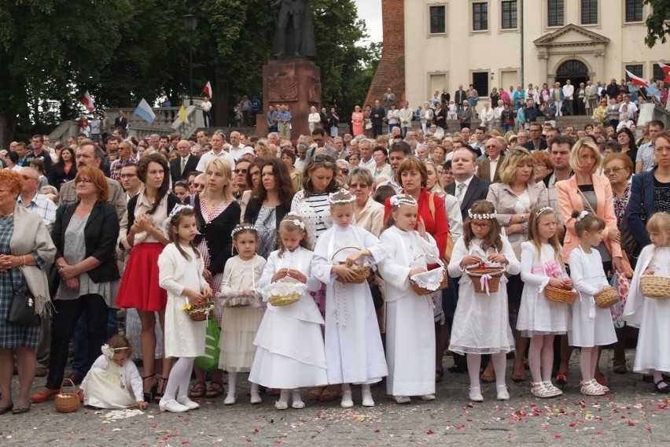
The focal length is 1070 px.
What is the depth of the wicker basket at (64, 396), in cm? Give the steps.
Edges: (67, 378), (67, 413)
Real size ≈ 29.1 cm
Size in the image = 413 − 378 = 35 px
Depth = focal length × real size ÷ size in the image = 1070 × 29.1 ÷ 35 = 889.6 cm
